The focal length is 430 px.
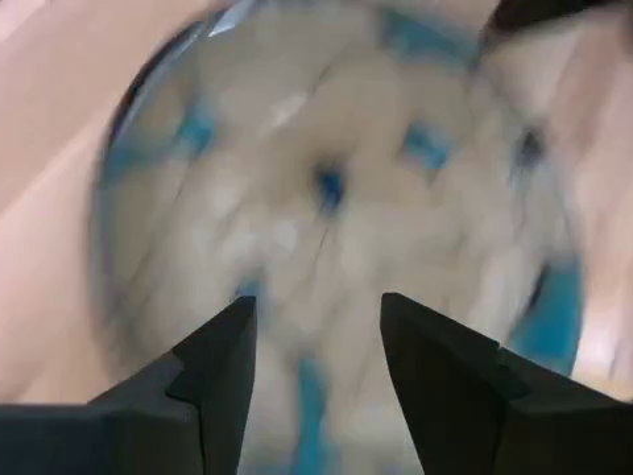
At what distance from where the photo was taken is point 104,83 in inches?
6.29

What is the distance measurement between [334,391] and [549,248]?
0.478ft

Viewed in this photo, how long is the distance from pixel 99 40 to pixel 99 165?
0.052m

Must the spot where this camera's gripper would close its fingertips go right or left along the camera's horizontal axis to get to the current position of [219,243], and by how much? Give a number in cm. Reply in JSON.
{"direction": "left", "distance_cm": 3.9}

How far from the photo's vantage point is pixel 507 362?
0.071 meters

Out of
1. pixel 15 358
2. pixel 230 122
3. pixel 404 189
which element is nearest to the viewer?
pixel 15 358

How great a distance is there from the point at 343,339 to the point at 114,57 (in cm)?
14.8

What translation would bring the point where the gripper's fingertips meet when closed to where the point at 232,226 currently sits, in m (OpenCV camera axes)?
(-0.035, -0.025, 0.060)

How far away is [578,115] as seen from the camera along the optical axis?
271mm

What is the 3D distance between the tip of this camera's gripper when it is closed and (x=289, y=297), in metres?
0.066

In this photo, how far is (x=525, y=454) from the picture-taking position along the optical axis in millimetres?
56

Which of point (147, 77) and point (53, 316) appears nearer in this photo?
point (53, 316)

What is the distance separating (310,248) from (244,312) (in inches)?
3.62

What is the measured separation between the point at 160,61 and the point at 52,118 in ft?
0.159

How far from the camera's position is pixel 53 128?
0.490 ft

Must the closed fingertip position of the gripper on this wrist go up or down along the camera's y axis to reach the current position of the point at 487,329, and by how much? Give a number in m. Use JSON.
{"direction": "down", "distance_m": 0.024}

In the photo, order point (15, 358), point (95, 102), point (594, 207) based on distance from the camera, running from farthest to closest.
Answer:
point (594, 207)
point (95, 102)
point (15, 358)

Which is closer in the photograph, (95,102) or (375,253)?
(95,102)

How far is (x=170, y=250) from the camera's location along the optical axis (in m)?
0.159

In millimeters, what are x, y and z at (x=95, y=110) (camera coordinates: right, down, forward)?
(-85, -49, 157)

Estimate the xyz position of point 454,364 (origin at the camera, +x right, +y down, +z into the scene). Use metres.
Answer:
(0.022, 0.021, 0.072)

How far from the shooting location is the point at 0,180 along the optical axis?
0.457 ft

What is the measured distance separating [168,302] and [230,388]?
0.295 ft

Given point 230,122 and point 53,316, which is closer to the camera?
point 53,316

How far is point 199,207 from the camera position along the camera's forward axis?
16.6cm

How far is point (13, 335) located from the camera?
0.436 feet

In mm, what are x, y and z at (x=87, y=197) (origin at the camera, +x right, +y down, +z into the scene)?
(-84, -15, 150)
